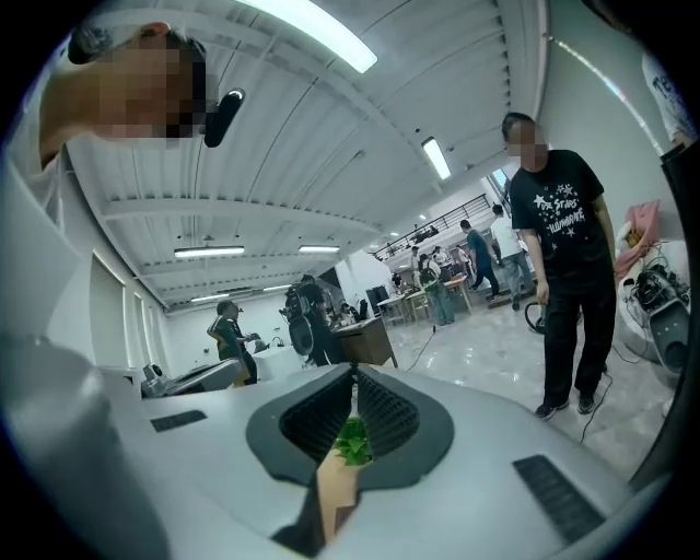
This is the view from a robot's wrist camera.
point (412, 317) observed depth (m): 4.46
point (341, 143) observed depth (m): 1.69
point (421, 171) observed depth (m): 2.66
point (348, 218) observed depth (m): 3.71
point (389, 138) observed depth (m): 1.77
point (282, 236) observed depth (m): 3.44
